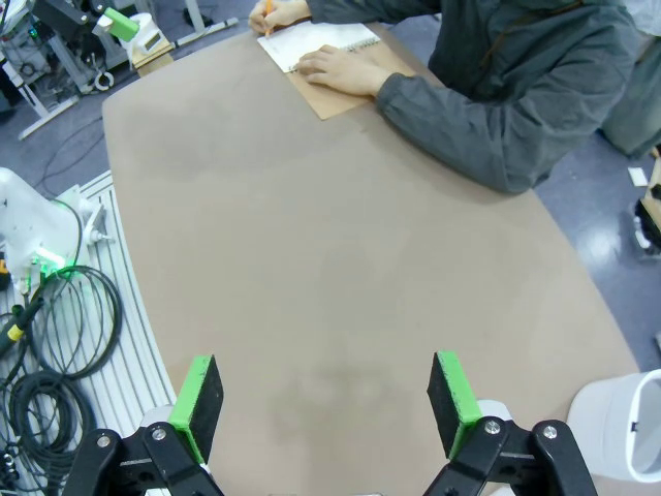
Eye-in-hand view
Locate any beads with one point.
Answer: No beads visible.
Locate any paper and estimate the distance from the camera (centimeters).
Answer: (x=311, y=43), 65.8 cm
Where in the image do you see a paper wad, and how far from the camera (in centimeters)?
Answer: Not in frame.
